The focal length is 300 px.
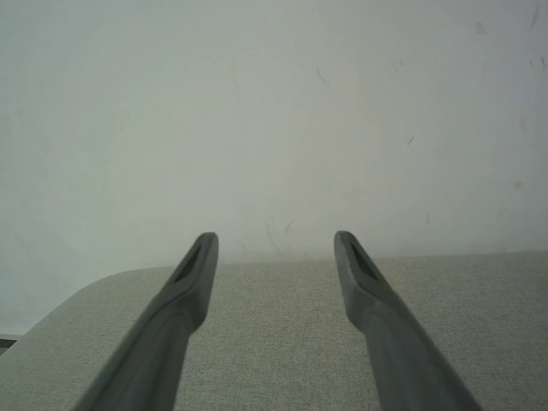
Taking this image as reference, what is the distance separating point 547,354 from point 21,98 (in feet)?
2.344

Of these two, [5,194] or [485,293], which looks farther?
[5,194]

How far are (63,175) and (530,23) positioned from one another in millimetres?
710

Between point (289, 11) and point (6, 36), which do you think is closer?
point (289, 11)

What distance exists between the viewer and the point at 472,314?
24.0 centimetres

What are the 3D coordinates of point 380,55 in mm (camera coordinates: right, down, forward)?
(131, -185, 350)

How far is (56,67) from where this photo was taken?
1.427 feet

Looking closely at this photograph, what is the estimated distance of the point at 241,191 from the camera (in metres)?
0.464

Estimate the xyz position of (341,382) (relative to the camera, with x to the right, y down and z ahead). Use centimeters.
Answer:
(5.0, 13.1, 21.7)

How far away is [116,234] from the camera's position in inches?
21.63

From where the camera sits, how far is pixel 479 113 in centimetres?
35.9

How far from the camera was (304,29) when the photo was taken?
0.351 m

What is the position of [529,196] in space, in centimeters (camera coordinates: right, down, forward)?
(36.1, -1.2, 39.2)

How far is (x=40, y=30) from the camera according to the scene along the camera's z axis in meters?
0.414

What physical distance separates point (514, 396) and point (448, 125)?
30.9cm

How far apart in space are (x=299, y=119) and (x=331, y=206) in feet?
0.455

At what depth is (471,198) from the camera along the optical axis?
0.408m

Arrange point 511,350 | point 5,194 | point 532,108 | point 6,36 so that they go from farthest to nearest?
point 5,194, point 6,36, point 532,108, point 511,350

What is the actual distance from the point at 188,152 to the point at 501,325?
42.1 cm

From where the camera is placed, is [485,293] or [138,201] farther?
[138,201]

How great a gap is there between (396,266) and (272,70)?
0.944 feet

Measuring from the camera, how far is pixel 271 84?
1.265 ft

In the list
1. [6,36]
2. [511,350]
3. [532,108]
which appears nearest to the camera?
[511,350]
